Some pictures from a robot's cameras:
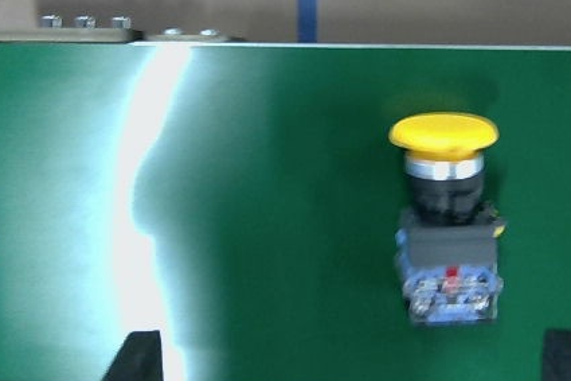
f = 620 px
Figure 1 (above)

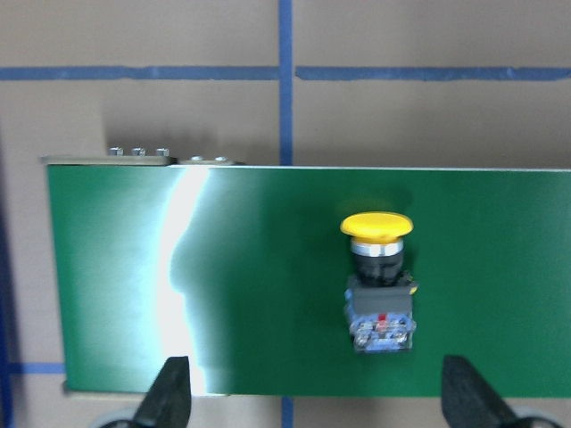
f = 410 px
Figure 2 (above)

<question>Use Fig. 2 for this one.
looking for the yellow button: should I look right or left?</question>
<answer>Right</answer>
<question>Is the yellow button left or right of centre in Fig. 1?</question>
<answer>Right</answer>
